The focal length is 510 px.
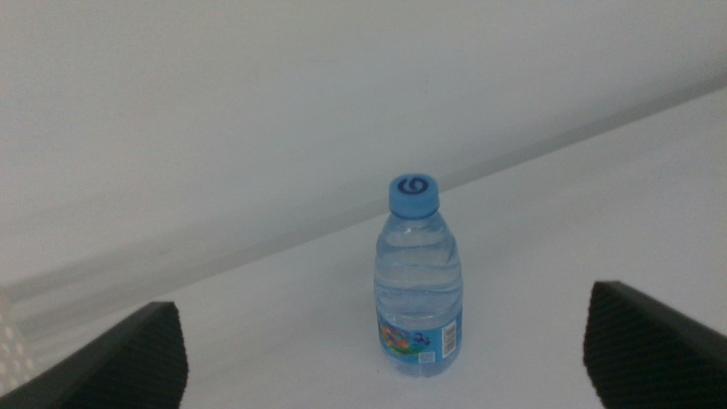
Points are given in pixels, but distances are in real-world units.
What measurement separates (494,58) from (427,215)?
11.90 inches

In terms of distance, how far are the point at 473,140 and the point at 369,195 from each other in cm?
14.0

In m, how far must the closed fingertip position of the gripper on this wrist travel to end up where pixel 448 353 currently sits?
0.287

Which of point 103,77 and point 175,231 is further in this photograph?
point 175,231

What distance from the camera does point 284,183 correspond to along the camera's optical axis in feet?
1.806

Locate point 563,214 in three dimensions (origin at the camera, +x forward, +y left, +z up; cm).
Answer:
(54.5, -20.7, -0.8)

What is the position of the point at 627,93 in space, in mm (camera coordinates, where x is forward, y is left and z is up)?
(662, -332, 145)

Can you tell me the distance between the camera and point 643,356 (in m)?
0.096

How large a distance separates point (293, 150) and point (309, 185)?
1.91 inches

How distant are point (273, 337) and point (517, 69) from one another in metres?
0.387

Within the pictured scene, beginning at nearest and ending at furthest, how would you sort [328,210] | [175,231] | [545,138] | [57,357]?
[57,357] < [175,231] < [328,210] < [545,138]

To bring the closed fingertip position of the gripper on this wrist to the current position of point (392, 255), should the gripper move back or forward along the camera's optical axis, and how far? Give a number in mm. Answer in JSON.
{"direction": "forward", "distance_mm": 227}

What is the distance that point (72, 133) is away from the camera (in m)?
0.440

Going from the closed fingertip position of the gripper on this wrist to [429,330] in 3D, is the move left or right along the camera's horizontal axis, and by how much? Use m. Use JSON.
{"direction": "right", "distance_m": 0.040}

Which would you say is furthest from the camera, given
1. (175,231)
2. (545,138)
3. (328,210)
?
(545,138)

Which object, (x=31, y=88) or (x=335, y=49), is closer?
(x=31, y=88)

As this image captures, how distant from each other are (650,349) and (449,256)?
0.832 ft

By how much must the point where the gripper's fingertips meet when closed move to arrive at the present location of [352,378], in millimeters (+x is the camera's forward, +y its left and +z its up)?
(288, 16, -107)

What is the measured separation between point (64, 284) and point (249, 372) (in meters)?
0.232

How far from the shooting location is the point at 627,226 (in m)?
0.517

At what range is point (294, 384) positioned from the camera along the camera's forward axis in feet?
1.342

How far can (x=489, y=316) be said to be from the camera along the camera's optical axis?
0.447 m

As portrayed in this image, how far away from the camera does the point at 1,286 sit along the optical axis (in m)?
0.489

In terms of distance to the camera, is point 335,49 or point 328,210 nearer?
point 335,49

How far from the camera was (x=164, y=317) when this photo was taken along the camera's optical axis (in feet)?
0.357

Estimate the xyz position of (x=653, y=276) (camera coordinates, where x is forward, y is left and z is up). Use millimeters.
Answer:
(461, -255, -62)

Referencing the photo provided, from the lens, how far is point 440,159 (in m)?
0.610
